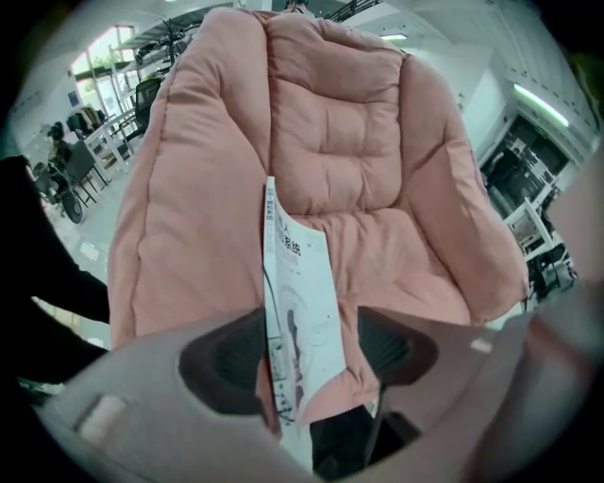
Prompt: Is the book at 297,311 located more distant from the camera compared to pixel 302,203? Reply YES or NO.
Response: NO

